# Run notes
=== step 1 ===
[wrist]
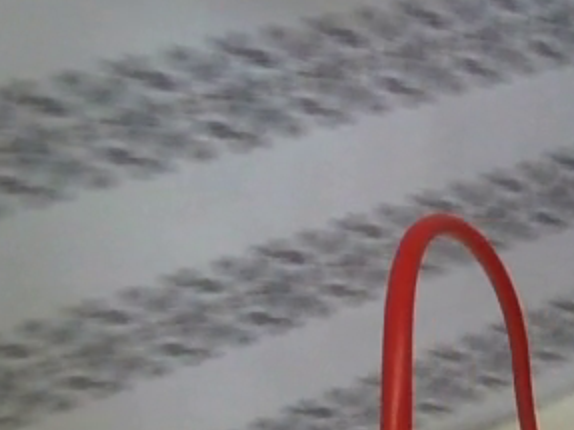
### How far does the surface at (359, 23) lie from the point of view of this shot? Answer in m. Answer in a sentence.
Its depth is about 0.490 m.

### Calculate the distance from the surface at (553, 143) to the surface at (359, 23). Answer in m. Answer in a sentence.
It's about 0.190 m.

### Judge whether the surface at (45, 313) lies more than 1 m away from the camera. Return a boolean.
false

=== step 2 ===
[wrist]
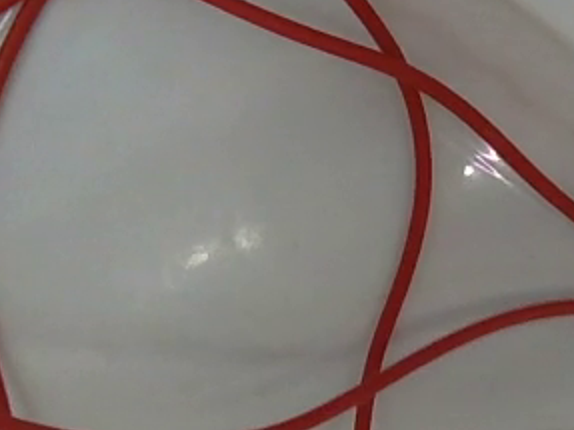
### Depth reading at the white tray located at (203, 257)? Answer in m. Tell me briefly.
0.161 m or so.

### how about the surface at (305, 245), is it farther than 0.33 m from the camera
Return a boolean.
false

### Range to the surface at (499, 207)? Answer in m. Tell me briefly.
Maybe 0.150 m.

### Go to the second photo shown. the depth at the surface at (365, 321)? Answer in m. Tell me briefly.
Maybe 0.158 m.

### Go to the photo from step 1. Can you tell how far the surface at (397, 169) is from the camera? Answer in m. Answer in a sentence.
The surface at (397, 169) sits about 0.537 m away.

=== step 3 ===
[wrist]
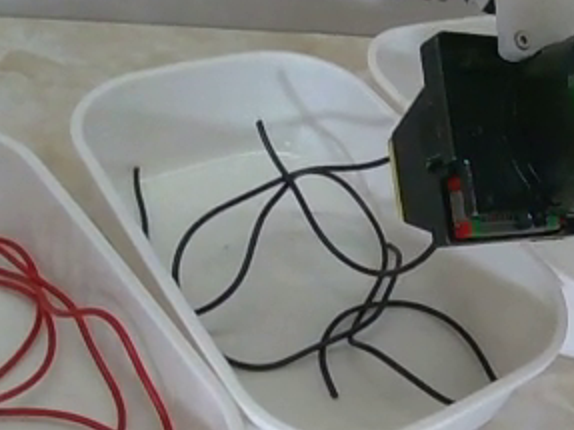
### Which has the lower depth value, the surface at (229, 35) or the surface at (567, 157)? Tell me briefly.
The surface at (567, 157).

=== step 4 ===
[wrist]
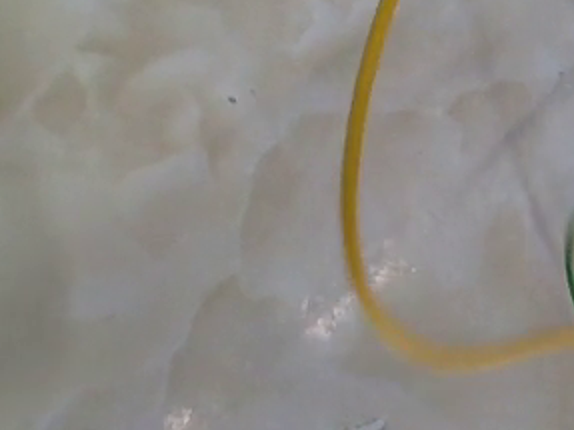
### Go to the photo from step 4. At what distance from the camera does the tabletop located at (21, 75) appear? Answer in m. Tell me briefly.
0.126 m from the camera.

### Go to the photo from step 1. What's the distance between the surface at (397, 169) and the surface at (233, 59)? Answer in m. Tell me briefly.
Looks like 0.138 m.

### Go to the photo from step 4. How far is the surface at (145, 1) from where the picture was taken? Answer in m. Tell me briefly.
Looks like 0.136 m.

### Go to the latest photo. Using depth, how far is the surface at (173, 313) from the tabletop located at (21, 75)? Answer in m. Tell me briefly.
Estimated: 0.043 m.

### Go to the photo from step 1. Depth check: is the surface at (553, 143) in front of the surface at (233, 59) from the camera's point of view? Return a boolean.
false

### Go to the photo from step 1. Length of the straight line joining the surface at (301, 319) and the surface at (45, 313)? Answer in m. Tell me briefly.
Just about 0.167 m.

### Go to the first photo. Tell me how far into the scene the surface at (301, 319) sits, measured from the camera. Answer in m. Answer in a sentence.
The camera is 0.548 m from the surface at (301, 319).

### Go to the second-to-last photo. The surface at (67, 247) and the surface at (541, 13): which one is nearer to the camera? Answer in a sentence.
It looks like the surface at (541, 13) is nearer.

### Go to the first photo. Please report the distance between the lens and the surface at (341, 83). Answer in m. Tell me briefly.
Roughly 0.499 m from the viewpoint.

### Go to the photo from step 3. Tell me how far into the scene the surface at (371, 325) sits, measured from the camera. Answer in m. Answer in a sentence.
It's about 0.397 m away.

